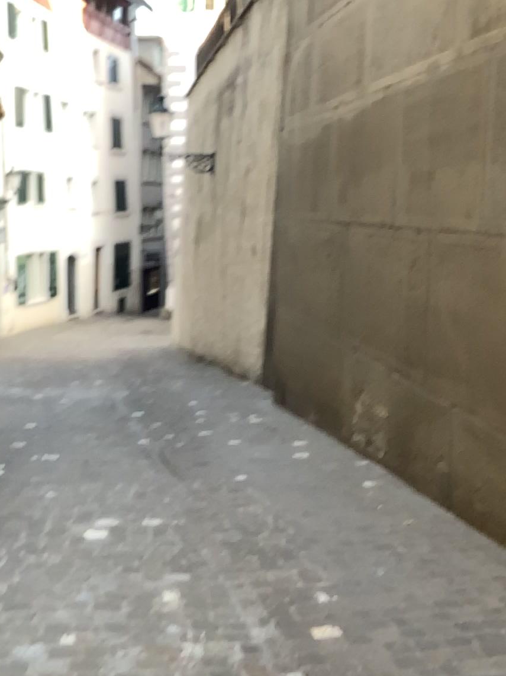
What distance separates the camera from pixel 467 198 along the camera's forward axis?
4.89 m

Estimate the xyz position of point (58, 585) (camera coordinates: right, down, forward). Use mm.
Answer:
(-766, 966, 3813)

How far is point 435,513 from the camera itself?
5024 millimetres

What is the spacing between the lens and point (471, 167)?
4810 millimetres

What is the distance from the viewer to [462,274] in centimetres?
498

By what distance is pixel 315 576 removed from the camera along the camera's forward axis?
4.03 m

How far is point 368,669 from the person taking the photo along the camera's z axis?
3.16m

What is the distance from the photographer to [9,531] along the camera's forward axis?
4480mm

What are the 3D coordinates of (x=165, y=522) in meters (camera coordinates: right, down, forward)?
(-0.43, 0.90, 4.74)

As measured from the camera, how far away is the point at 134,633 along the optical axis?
3379 millimetres

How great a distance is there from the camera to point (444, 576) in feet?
13.2
